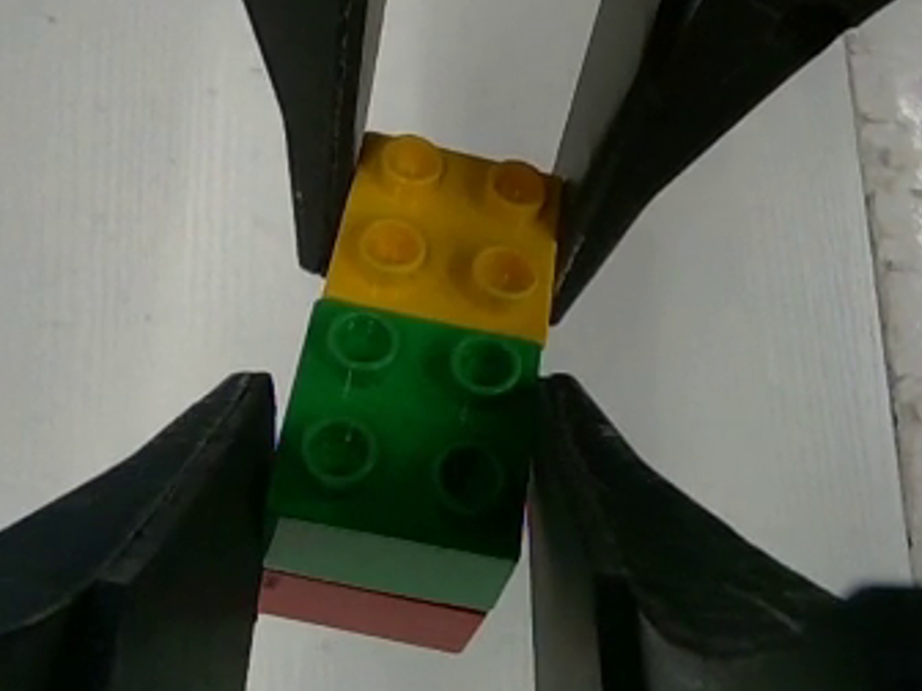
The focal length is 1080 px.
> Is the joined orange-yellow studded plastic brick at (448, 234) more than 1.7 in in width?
No.
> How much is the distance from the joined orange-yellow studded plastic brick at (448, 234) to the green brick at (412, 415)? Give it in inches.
1.2 in.
